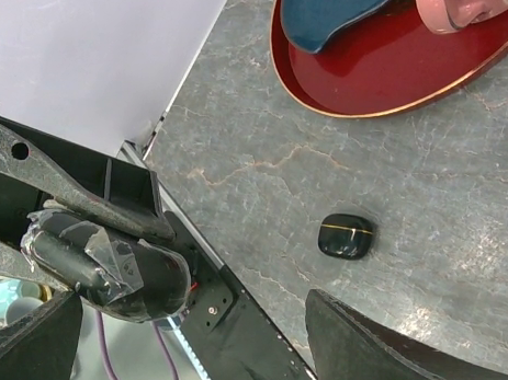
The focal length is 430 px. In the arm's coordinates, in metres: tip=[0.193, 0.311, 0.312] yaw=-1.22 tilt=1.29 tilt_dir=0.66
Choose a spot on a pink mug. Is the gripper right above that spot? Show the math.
Pink mug: pixel (453, 2)
Going straight down, the gripper lands at: (193, 299)
Offset right in the picture ≈ 0.059 m
Offset up in the picture ≈ 0.233 m
Picture right, in the arm's axes = (cos(yaw), sin(yaw)) = (cos(-1.22), sin(-1.22)) = (0.344, -0.939)
Picture up, in the arm's axes = (-sin(yaw), cos(yaw)) = (0.939, 0.344)
Move = offset right · picture right + offset up · picture up = 0.059 · (0.344, -0.939) + 0.233 · (0.939, 0.344) = (0.239, 0.025) m
Goal = tip + move = (0.193, 0.311) + (0.239, 0.025) = (0.432, 0.336) m
Length of the move = √(0.239² + 0.025²) = 0.240 m
Lined up (within 0.02 m)? 0.240 ≥ 0.02, so no
